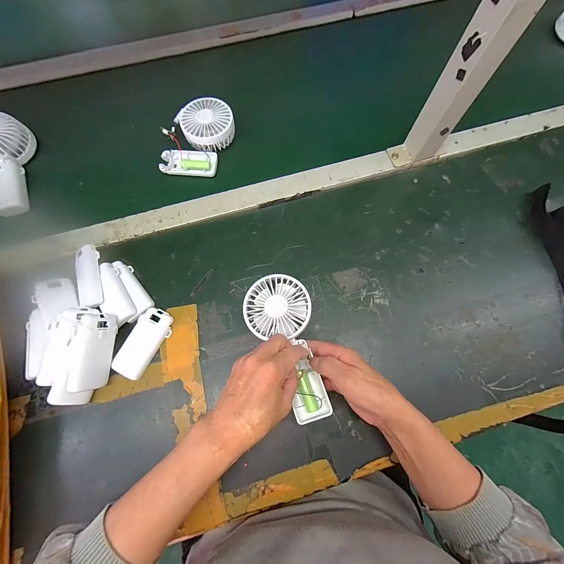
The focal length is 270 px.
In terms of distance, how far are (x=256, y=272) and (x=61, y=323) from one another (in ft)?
0.852

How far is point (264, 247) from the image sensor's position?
42.0 cm

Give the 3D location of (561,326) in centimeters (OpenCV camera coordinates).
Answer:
(39.9, 6.3, 38.1)

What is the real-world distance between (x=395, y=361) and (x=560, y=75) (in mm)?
757

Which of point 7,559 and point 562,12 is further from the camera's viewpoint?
point 562,12

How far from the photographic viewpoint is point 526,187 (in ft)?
1.449

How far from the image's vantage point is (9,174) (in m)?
0.429

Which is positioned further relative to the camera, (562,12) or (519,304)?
(562,12)

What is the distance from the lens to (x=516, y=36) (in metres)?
0.291

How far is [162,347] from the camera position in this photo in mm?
371

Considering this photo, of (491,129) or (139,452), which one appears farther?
(491,129)

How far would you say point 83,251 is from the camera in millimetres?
380

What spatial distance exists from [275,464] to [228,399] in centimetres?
13.1

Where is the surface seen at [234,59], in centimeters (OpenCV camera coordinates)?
(-10.3, -48.3, 57.7)

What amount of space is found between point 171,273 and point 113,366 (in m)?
0.148

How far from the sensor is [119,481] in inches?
12.63

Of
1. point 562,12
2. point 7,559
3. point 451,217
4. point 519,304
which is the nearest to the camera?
point 7,559

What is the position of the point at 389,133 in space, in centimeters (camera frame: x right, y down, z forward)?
(23.5, -32.5, 58.3)

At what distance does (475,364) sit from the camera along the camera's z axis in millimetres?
358

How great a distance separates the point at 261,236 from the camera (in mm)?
426

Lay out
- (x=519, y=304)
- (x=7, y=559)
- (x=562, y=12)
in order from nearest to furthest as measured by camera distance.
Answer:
(x=7, y=559)
(x=519, y=304)
(x=562, y=12)

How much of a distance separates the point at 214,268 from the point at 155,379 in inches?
6.81

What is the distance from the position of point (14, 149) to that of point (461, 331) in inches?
29.69
